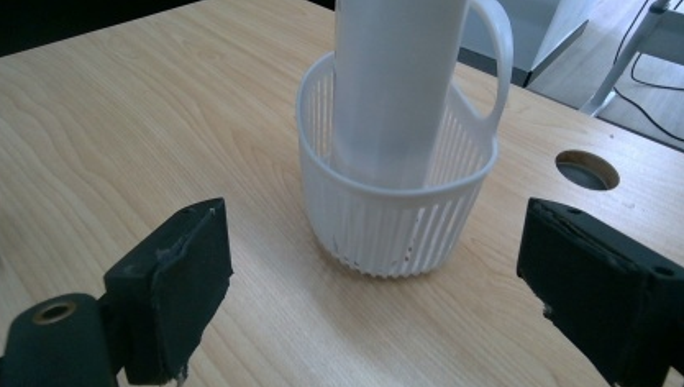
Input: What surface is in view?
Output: It is a light wood-grain tabletop.
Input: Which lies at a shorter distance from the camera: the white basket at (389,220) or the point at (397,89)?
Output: point at (397,89)
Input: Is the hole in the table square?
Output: No, it's round.
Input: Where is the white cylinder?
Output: The white cylinder is standing inside the slotted basket.
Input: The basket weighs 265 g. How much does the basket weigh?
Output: The basket weighs 265 g.
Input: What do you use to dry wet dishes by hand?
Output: A dish towel.
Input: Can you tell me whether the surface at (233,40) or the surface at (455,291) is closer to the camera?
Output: surface at (455,291)
